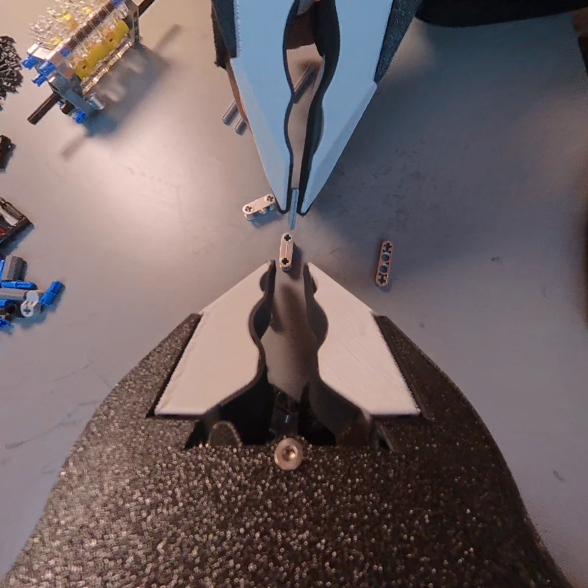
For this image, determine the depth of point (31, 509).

5.2 in

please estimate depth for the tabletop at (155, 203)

7.0 in

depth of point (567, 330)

6.0 in

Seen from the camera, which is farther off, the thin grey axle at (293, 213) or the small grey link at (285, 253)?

The small grey link

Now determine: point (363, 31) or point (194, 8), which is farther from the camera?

Point (194, 8)

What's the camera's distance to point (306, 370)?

5.9 in

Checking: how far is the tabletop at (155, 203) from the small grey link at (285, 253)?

4.0 in

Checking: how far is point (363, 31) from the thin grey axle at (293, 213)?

3.1 in

